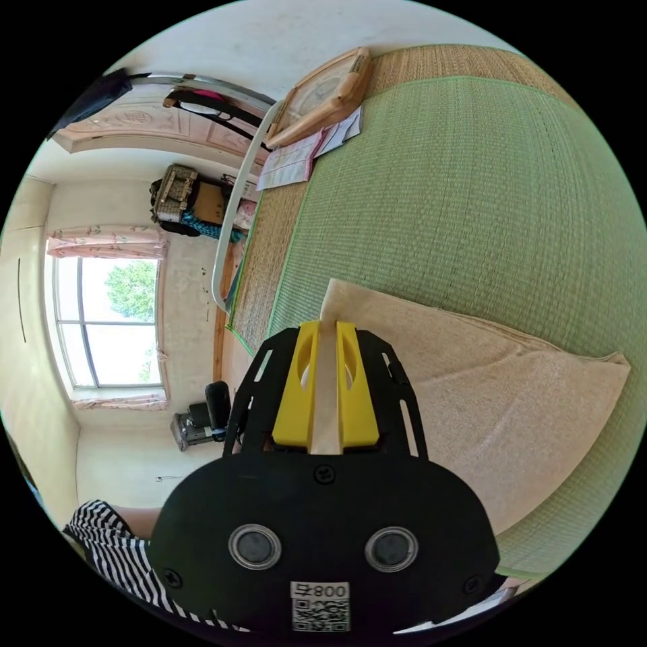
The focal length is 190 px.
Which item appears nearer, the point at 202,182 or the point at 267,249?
the point at 267,249

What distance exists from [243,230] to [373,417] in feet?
6.978

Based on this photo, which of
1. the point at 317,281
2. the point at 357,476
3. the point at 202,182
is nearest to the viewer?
the point at 357,476

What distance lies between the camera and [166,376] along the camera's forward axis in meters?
2.267

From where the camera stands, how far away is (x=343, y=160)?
0.278 m

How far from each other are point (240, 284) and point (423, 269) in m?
0.558

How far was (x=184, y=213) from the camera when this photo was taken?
4.113 ft

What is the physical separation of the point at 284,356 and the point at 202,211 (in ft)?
6.761

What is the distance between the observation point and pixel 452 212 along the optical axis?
0.544 ft

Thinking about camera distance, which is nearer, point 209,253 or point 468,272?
point 468,272

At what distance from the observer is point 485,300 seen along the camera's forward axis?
0.492 ft

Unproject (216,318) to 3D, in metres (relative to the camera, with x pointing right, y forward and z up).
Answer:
(-1.616, 2.562, 0.147)

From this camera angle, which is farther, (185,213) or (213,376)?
(213,376)

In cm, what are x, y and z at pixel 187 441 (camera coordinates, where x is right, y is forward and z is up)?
(-215.6, 219.7, -179.1)

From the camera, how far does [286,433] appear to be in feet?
0.198

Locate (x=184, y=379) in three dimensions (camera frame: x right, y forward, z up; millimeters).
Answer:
(-2268, 2506, -840)

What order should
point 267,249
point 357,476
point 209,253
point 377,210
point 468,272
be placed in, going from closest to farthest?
point 357,476, point 468,272, point 377,210, point 267,249, point 209,253

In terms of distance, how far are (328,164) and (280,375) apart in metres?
0.428

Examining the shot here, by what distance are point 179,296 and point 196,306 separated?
284 millimetres

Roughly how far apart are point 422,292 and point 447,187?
14.5 cm

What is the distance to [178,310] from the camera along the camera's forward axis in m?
2.132

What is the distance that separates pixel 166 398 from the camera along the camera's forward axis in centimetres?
234.6

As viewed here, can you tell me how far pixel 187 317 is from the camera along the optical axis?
225.6 centimetres
